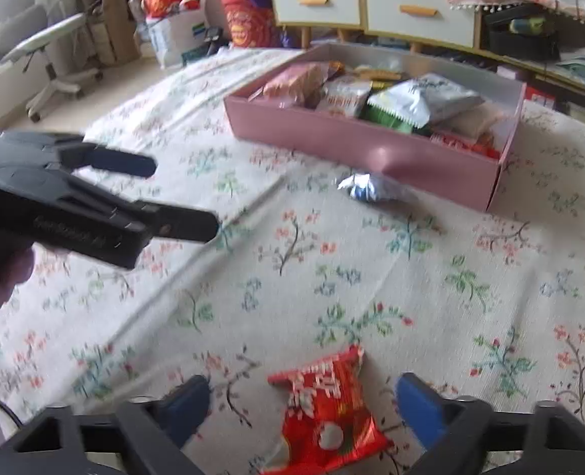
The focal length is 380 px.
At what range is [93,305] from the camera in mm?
235

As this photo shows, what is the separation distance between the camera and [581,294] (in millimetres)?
191

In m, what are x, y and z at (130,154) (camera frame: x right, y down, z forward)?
(-0.117, -0.063, 0.252)

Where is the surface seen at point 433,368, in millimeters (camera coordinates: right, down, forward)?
(73, 66, 175)

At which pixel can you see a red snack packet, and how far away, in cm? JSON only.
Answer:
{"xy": [330, 421], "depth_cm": 15.1}

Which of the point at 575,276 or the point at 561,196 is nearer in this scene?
the point at 575,276

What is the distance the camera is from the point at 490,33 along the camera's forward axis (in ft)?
2.851

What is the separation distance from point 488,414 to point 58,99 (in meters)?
2.525

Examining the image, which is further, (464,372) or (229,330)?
(229,330)

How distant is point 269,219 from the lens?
27.5cm

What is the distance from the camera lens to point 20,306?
24.7 cm

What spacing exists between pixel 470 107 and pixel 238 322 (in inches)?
9.56

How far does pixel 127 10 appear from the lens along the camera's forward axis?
1.985 metres

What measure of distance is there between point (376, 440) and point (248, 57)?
603mm

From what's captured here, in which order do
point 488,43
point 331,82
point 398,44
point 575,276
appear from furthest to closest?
point 398,44, point 488,43, point 331,82, point 575,276

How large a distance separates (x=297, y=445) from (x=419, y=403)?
0.074m

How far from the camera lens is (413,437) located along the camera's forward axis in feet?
0.496

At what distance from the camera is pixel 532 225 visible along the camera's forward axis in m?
0.239
